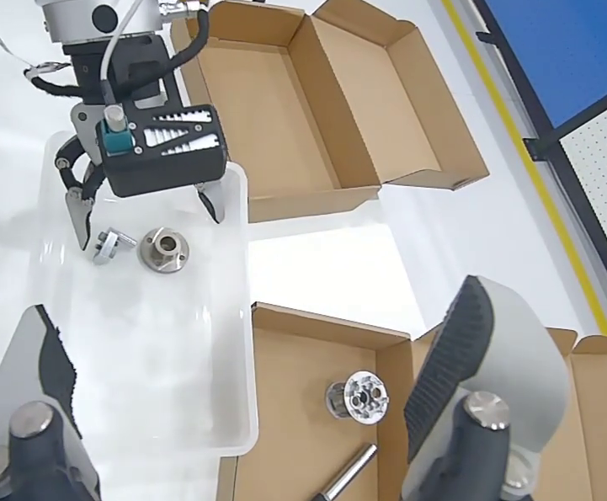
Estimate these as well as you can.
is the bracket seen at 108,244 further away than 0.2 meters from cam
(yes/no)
yes
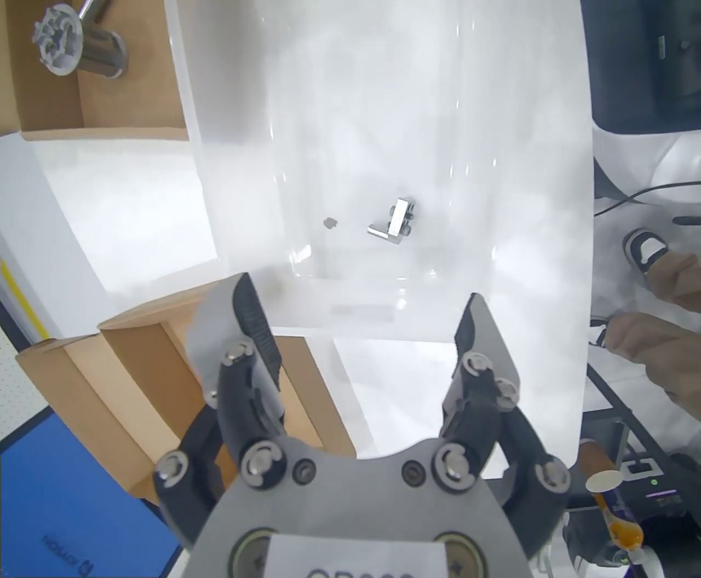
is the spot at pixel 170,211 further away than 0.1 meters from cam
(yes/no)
yes
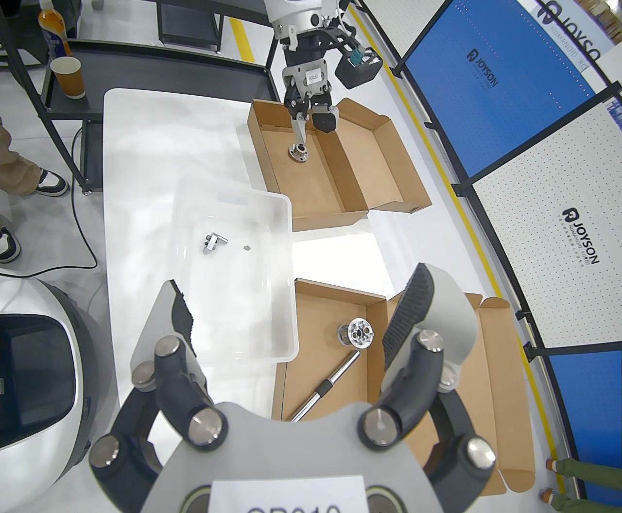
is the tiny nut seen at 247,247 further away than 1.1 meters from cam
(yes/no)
no
